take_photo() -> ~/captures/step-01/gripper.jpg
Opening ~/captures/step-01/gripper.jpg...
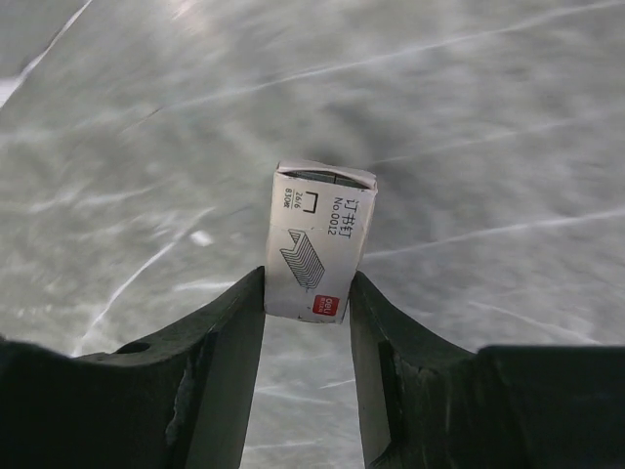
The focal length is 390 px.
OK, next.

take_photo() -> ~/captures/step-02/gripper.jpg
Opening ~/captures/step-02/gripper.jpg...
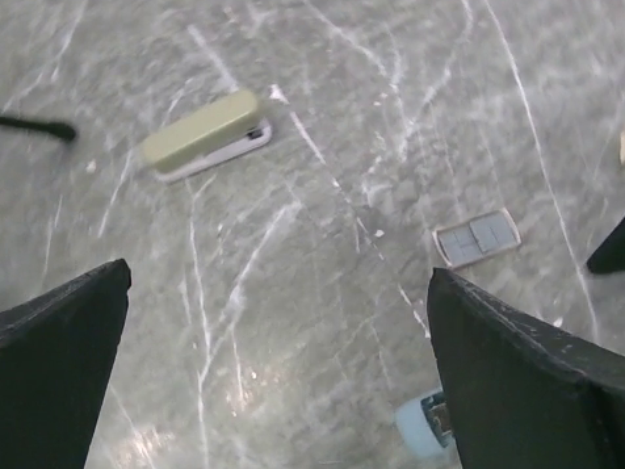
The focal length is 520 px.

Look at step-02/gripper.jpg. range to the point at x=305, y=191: 42.4cm
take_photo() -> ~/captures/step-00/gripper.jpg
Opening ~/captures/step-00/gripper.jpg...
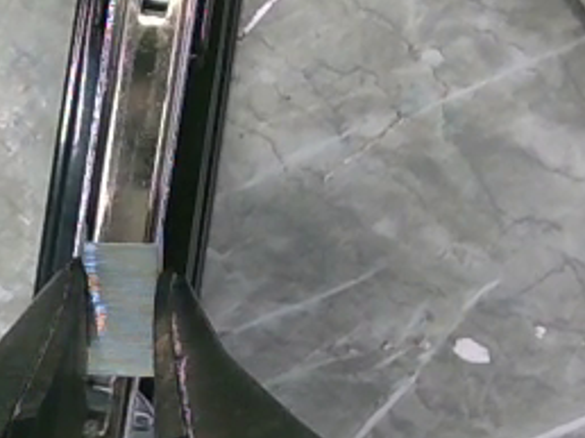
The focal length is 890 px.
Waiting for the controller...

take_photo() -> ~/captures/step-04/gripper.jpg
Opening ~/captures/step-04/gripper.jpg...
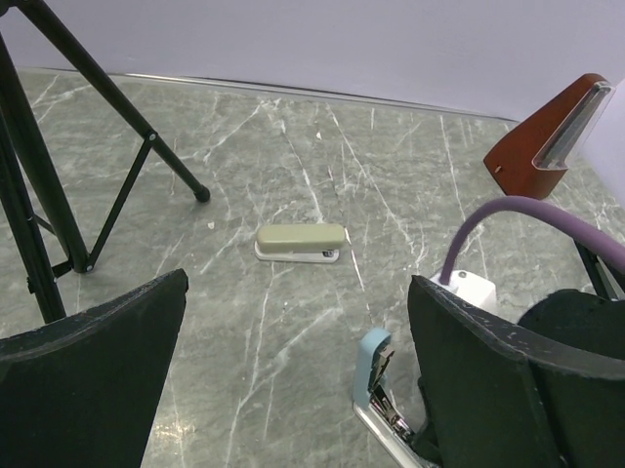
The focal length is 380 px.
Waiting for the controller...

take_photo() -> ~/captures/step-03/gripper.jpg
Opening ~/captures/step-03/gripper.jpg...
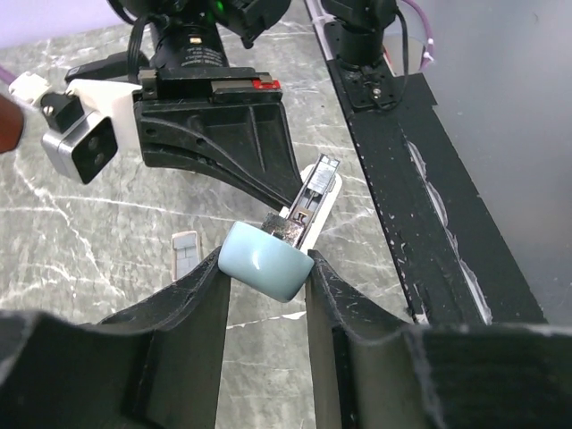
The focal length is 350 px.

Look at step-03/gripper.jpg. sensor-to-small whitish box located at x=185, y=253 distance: 40.0cm
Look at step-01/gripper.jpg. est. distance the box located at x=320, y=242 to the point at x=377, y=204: 3.7cm
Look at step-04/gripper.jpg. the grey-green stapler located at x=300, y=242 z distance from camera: 44.2cm
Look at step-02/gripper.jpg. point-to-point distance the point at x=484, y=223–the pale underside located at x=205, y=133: 22.6cm
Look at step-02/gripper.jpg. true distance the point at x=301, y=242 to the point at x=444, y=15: 26.0cm
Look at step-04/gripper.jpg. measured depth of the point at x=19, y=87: 22.7cm
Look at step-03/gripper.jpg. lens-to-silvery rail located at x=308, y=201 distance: 22.1cm
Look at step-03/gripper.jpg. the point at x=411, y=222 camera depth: 39.4cm
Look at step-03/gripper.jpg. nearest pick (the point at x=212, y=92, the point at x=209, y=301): the point at x=209, y=301
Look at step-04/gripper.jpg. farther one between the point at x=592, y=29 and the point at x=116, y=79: the point at x=592, y=29
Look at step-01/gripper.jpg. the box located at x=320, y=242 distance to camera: 12.6cm
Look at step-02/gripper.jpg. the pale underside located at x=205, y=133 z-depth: 40.0cm
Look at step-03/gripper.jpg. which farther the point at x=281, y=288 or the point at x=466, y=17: the point at x=466, y=17
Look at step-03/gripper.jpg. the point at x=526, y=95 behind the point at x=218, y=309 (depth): 34.7cm
